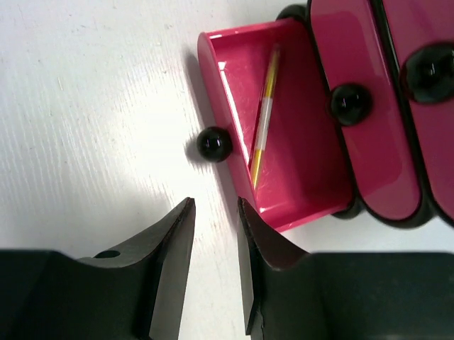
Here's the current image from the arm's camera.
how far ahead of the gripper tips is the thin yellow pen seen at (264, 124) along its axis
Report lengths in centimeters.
11.4 centimeters

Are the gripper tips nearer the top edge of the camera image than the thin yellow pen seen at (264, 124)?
no

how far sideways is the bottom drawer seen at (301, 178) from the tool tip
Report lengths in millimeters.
right 79 millimeters

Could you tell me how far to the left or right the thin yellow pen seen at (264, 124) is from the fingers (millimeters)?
right 39 millimeters

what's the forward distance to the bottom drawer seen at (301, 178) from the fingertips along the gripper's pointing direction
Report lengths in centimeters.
8.9 centimeters

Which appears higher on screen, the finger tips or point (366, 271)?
the finger tips

